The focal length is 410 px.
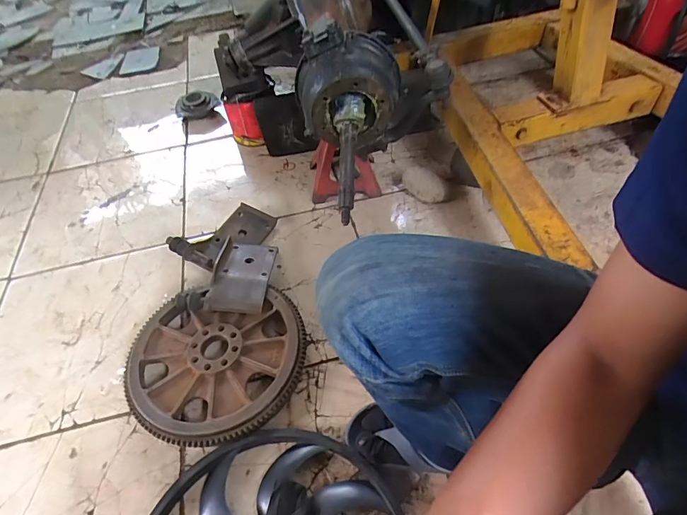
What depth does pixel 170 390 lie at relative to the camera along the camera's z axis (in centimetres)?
70.2

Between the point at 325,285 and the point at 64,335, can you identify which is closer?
the point at 325,285

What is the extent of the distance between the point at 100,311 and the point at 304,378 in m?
0.47

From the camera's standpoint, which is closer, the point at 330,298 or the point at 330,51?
the point at 330,298

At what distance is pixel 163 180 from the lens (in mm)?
1106

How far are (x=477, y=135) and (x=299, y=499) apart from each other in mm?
753

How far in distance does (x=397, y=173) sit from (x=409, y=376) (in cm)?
80.7

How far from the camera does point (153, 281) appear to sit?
2.962ft

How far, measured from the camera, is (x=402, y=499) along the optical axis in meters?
0.61

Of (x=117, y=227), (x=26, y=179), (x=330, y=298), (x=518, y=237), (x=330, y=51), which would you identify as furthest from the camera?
(x=26, y=179)

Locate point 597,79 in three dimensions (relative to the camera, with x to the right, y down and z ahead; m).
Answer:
(0.546, -0.382, 0.881)

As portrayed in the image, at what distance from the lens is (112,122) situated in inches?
50.60

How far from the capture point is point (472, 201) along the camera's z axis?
98.9 cm

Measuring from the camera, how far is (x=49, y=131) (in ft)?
4.14

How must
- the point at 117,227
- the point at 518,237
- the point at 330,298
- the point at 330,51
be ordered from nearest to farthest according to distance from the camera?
the point at 330,298
the point at 330,51
the point at 518,237
the point at 117,227

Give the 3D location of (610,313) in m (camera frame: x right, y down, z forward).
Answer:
(0.180, 0.037, 0.276)

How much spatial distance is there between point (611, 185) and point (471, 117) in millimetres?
370

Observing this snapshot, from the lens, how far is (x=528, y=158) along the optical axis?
41.74 inches

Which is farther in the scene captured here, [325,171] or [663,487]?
[325,171]

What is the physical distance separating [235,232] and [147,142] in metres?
0.54

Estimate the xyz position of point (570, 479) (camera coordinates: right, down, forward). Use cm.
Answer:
(14.4, 14.1, 26.0)

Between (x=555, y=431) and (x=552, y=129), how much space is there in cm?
84.1

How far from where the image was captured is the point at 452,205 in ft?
3.21
